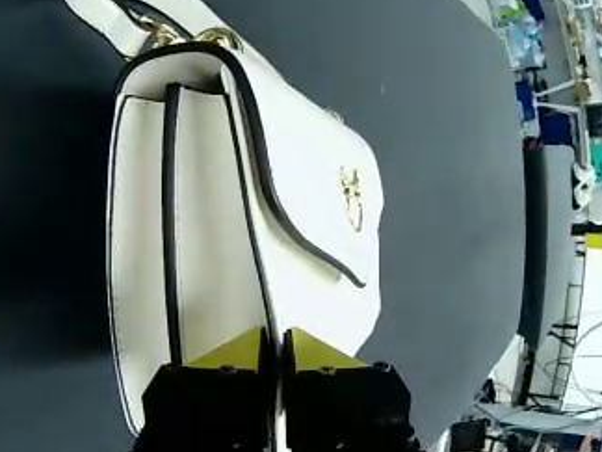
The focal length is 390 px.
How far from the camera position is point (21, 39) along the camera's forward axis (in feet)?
0.475

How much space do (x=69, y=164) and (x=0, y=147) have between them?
0.038 m

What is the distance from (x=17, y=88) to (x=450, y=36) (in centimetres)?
54.8

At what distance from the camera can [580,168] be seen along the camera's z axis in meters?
1.810

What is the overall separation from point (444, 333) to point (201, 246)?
0.455 metres

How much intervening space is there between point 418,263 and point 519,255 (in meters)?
0.498

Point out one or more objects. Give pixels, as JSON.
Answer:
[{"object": "bag", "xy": [242, 212]}]

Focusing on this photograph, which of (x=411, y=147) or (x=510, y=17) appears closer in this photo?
(x=411, y=147)

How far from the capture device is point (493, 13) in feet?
10.917

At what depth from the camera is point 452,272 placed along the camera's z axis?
49.4 cm

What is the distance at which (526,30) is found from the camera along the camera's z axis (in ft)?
10.244

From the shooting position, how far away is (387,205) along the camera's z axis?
1.225ft

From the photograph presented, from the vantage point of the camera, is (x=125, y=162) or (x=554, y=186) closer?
(x=125, y=162)

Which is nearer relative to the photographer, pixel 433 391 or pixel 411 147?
pixel 411 147

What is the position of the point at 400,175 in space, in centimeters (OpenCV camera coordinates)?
(10.1, -5.0, 38.9)

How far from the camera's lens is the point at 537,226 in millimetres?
1113

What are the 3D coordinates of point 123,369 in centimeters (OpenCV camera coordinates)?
(-7.0, 5.9, 14.0)

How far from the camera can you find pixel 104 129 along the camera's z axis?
0.184m
